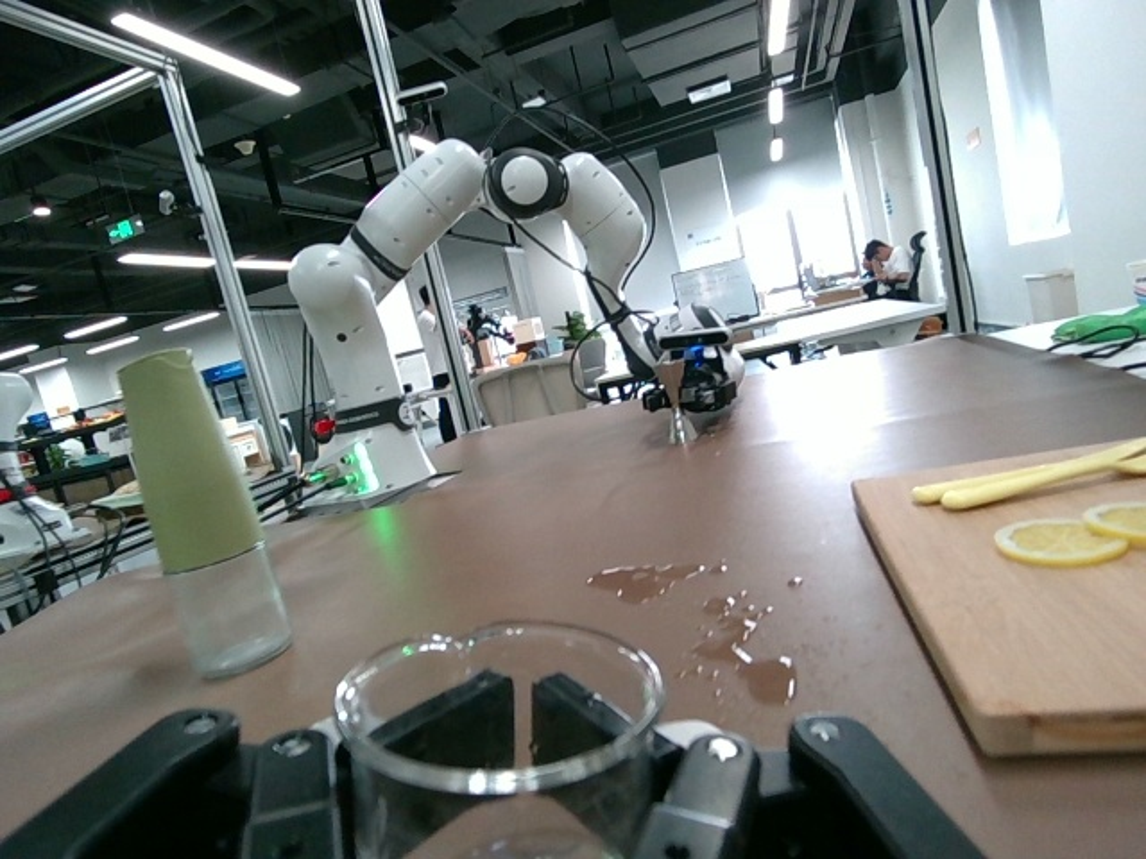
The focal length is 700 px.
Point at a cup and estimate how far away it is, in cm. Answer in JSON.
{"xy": [498, 741], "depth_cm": 12.8}
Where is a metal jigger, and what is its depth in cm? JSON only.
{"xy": [670, 371], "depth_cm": 99.0}
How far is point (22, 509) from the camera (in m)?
1.411
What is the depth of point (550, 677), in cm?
13.7
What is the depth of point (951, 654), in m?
0.283
